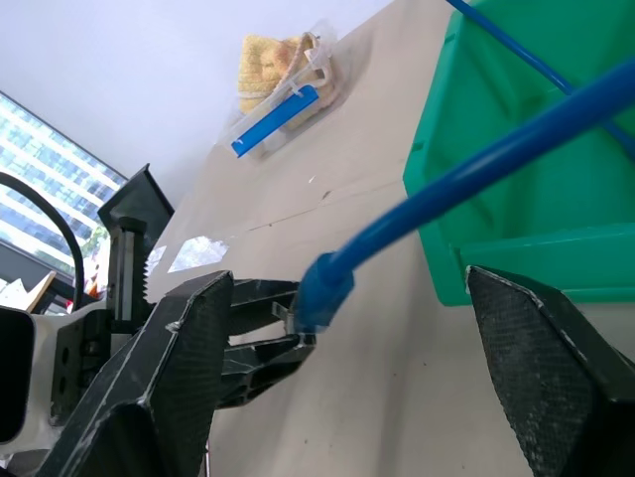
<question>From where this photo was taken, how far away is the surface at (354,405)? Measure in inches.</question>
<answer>It's about 8.1 inches away.</answer>
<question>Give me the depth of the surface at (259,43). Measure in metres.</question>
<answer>It's 0.485 metres away.</answer>
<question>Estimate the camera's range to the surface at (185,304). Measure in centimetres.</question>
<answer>It's roughly 7.4 centimetres from the lens.</answer>
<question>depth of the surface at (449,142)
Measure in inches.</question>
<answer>The depth is 6.9 inches.</answer>
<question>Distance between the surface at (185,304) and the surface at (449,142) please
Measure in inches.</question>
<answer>It comes to 5.7 inches.</answer>
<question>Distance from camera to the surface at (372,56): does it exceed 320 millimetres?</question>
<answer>Yes.</answer>
